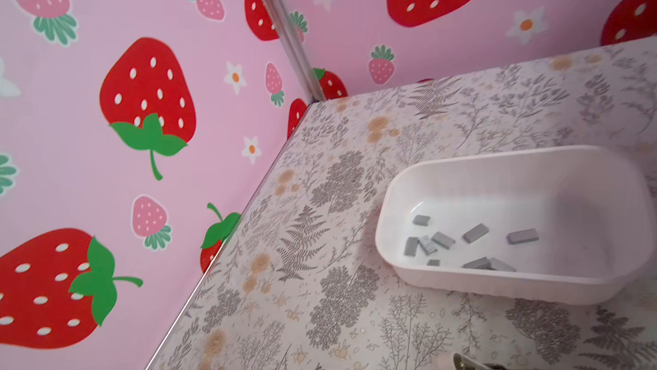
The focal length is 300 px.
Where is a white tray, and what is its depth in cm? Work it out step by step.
Location: (571, 192)
Opposite edges: (517, 151), (517, 297)
Size in the image = 297 - 151 = 146 px
Physical size ~ 16.4 cm
Distance = focal length * physical size / size in the image = 300 * 16.4 / 146 = 33.7 cm
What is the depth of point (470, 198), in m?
0.42
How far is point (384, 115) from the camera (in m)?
0.65
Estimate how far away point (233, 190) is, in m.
0.69
